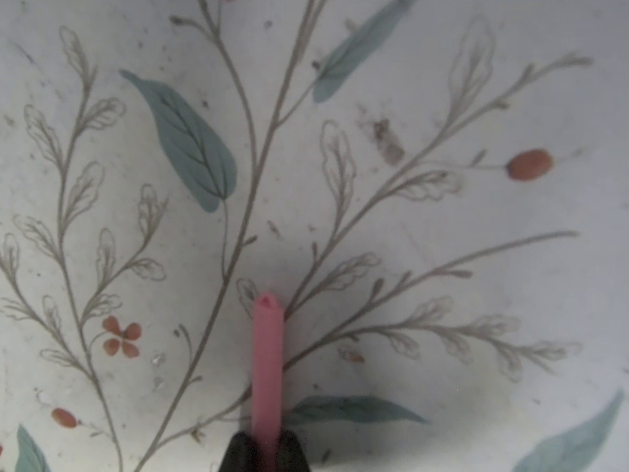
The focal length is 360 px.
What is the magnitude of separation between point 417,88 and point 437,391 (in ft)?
0.21

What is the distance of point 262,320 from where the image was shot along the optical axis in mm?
85

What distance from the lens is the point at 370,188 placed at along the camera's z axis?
8.1cm

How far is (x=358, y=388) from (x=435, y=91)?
65 millimetres

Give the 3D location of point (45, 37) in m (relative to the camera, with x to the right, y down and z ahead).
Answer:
(-0.062, -0.043, 0.077)

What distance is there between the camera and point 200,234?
0.08 metres

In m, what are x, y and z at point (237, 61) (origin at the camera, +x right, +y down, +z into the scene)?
(-0.017, -0.035, 0.077)

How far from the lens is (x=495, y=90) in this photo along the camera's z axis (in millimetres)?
76

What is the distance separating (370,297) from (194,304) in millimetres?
43

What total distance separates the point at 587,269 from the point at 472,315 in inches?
0.92

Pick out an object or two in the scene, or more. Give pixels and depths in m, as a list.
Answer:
- pink stylus (265, 367): 0.086 m

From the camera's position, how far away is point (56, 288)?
88 millimetres

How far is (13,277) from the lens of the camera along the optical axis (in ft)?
0.29

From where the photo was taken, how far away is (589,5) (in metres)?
0.07

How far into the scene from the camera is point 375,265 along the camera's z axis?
8.4cm
